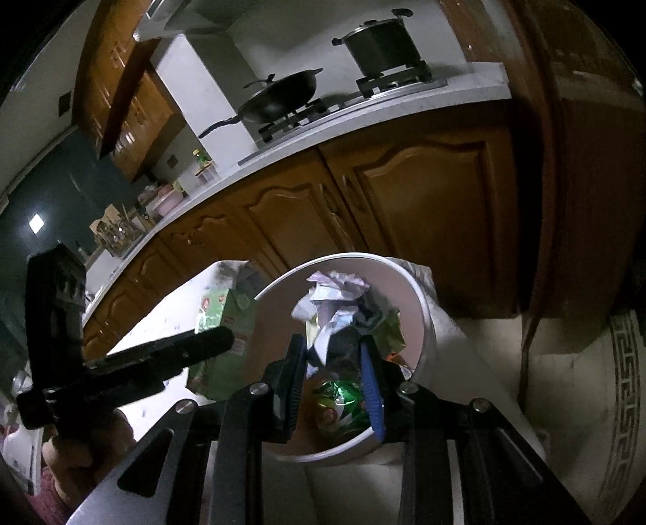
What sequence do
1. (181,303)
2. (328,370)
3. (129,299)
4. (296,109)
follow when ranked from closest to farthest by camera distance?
(328,370) → (181,303) → (296,109) → (129,299)

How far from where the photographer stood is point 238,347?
165 mm

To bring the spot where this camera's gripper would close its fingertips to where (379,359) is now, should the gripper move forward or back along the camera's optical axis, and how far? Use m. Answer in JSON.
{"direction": "back", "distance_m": 0.031}

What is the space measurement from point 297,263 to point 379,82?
0.700 m

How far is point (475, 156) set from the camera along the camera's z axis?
15.95 inches

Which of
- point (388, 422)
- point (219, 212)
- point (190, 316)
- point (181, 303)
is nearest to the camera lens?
point (388, 422)

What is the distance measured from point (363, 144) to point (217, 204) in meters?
0.632

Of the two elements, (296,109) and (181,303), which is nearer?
(181,303)

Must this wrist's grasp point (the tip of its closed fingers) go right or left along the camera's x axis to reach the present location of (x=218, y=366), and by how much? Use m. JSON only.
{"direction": "left", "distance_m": 0.081}

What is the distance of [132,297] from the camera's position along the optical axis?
1.188 m

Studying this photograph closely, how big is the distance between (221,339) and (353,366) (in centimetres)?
8.9

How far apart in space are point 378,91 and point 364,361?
736 mm

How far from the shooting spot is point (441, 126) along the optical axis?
0.393m

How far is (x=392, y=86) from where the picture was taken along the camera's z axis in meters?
0.546

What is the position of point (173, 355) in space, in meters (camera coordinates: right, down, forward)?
(-0.089, 0.045, 0.118)

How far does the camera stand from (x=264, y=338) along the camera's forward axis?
0.267 metres

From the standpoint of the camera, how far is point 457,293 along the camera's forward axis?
723 millimetres

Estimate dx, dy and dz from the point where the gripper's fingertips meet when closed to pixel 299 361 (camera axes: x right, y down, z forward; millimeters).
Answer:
(-13, -1, -29)

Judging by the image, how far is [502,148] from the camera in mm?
360

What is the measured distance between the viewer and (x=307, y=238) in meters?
0.809

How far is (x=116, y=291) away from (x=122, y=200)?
974 millimetres

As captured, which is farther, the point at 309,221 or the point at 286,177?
the point at 309,221

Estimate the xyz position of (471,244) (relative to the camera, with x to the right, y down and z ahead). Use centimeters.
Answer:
(37.7, -8.4, 57.2)

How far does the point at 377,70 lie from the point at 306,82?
254 millimetres

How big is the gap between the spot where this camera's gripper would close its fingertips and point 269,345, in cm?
16.1

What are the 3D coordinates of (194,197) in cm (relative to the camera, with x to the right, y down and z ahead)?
(-59.5, -35.5, 95.1)
